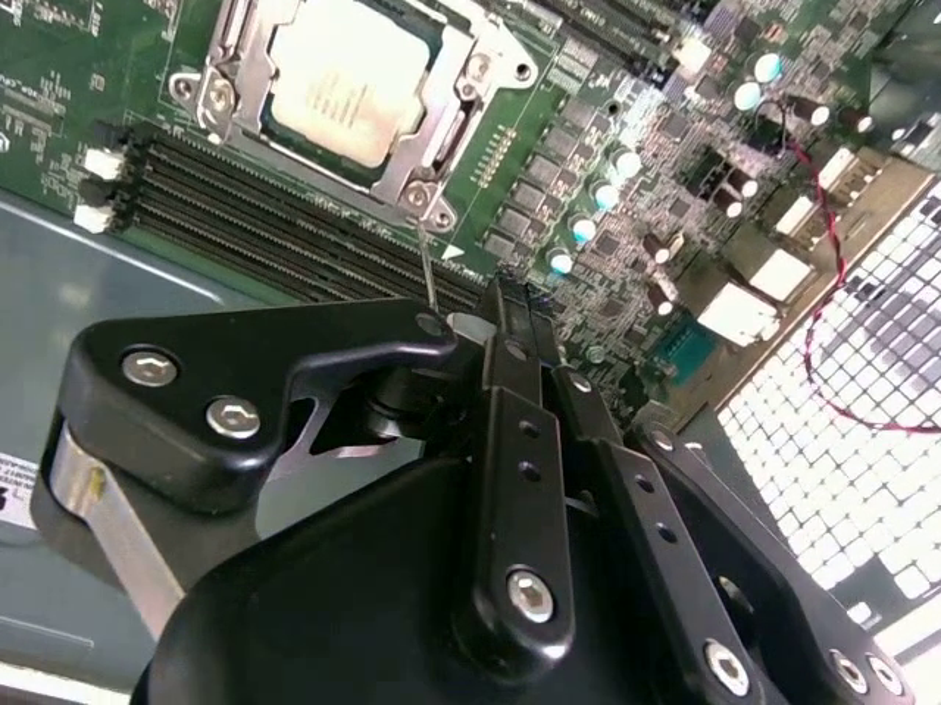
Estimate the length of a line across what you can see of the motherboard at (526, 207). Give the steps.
Actual span ≈ 28.0 cm
Endpoints: (46, 207), (852, 207)
Apparent span = 852 - 46 = 806 px
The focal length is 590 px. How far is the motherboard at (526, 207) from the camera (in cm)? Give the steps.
Depth = focal length · actual span / apparent span = 590 · 28.0 / 806 = 20.5 cm
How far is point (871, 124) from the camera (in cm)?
18.3
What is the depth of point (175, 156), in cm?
19.5
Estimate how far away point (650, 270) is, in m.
0.22
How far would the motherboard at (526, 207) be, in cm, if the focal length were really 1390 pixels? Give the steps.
Depth = focal length · actual span / apparent span = 1390 · 28.0 / 806 = 48.3 cm
